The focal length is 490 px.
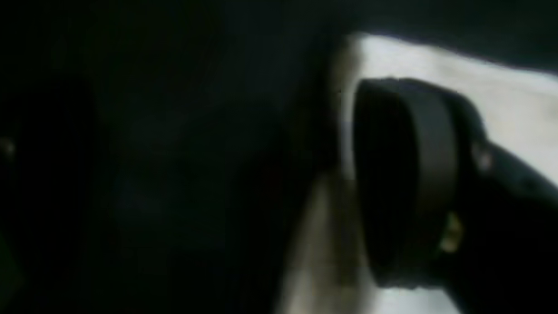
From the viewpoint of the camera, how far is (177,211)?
0.510ft

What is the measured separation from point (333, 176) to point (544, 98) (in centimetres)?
8.2

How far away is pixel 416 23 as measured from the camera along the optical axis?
0.170 meters

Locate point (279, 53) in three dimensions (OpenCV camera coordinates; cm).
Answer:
(0.0, -3.4, 16.0)

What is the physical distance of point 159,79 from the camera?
152 mm

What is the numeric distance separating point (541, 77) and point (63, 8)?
0.538ft

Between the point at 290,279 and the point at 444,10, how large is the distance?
0.343ft

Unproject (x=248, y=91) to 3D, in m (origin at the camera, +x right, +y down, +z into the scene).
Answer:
(-0.010, -0.021, 0.159)

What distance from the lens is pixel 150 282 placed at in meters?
0.155

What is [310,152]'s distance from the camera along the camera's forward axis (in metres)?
0.164

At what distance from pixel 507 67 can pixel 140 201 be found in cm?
13.4

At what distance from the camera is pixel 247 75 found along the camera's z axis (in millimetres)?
158

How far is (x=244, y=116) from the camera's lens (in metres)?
0.159

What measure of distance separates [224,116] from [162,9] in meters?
0.039

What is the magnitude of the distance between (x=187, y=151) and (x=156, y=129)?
0.012 metres

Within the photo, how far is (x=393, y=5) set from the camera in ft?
0.552

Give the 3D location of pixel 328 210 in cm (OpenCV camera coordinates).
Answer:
(1.6, 1.8, 16.5)

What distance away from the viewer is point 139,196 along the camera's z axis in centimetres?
15.3
